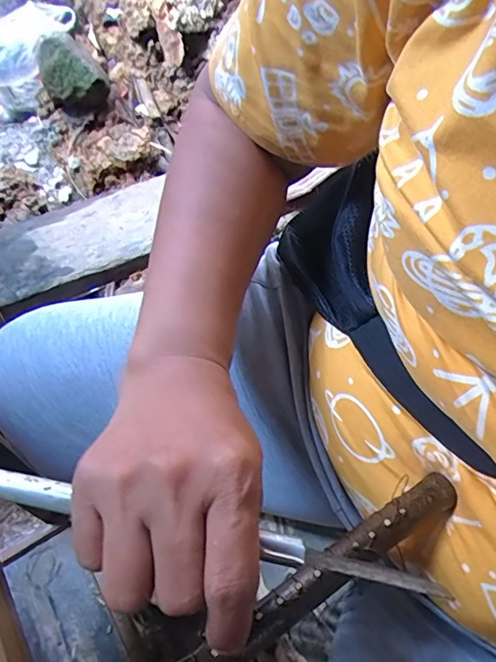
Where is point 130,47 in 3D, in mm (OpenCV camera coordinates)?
(-304, -731, 1237)

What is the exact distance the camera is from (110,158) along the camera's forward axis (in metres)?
1.16

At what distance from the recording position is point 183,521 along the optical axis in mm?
185

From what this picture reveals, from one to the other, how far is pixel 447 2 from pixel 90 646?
777 mm

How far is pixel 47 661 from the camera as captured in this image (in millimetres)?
636

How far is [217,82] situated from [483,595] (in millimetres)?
331

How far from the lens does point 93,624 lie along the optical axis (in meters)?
0.66

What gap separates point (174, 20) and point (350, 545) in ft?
4.22

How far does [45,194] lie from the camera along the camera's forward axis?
1141 millimetres

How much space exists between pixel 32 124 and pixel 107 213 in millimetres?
654

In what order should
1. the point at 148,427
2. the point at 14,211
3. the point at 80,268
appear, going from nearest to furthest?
the point at 148,427, the point at 80,268, the point at 14,211

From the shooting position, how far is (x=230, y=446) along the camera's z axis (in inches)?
7.73

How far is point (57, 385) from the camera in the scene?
37.8 cm

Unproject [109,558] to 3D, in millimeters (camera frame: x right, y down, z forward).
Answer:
(-53, 87, 184)

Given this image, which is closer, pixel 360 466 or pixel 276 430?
pixel 360 466

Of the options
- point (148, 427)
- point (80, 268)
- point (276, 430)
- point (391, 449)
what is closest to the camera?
point (148, 427)

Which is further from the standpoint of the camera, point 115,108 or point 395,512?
point 115,108

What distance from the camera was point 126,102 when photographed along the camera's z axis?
121.5 cm

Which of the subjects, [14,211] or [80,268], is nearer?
[80,268]

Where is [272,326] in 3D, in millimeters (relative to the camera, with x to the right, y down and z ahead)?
(19, -4, 371)

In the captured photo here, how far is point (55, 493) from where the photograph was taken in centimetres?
21.6

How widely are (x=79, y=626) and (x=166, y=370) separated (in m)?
0.60

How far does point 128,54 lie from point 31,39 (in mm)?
241
